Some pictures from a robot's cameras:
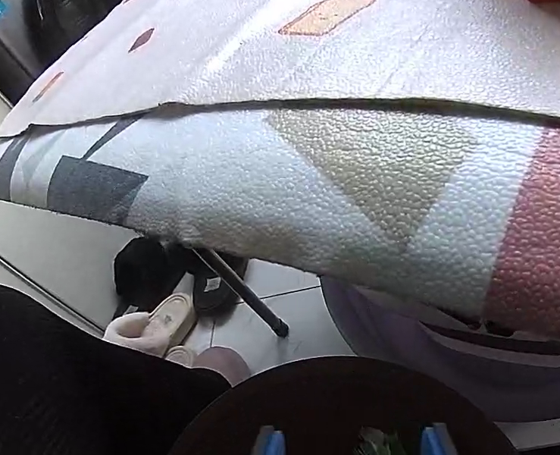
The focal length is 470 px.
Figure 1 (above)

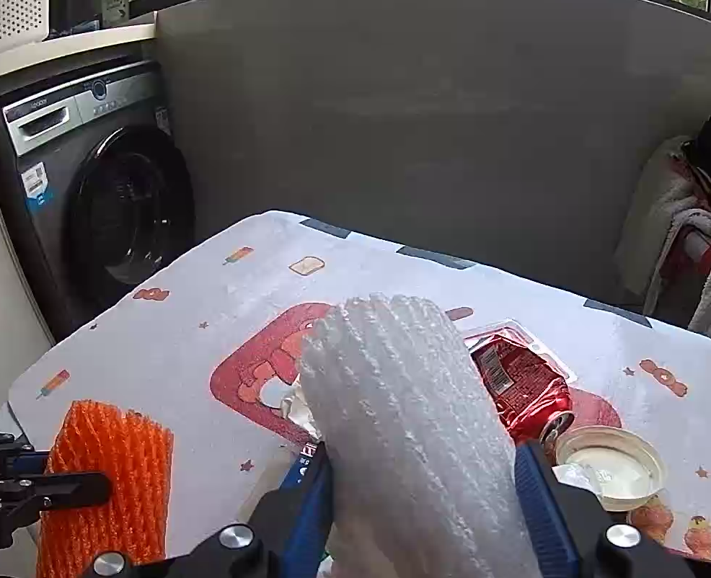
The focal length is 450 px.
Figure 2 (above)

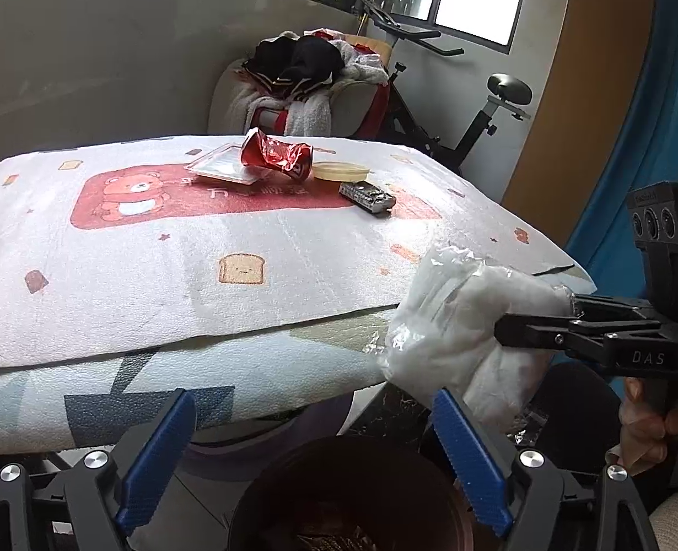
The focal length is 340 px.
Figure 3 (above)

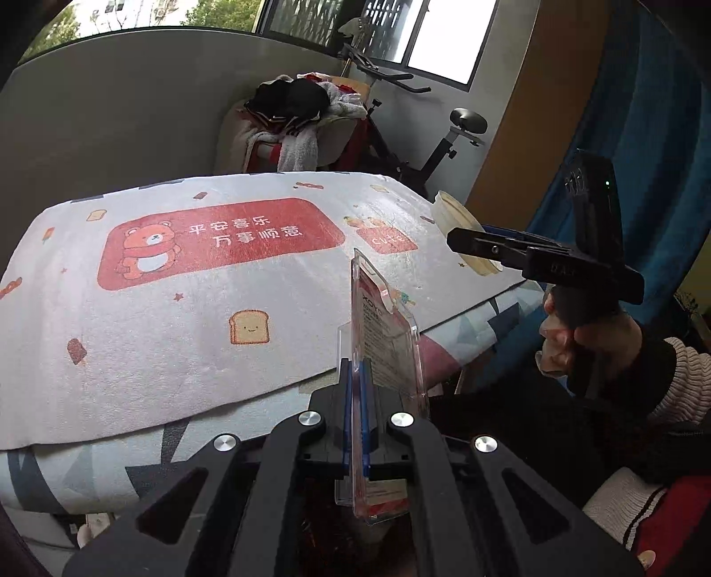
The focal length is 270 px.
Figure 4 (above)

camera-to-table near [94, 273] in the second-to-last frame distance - 0.24 metres
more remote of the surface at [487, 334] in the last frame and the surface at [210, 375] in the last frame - the surface at [487, 334] in the last frame
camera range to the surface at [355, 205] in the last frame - 0.54 metres
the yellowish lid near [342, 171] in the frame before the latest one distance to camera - 0.46 metres
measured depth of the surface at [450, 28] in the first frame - 0.17 metres
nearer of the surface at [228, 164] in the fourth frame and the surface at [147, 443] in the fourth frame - the surface at [147, 443] in the fourth frame
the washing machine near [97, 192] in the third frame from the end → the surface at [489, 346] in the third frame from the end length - 0.92 metres
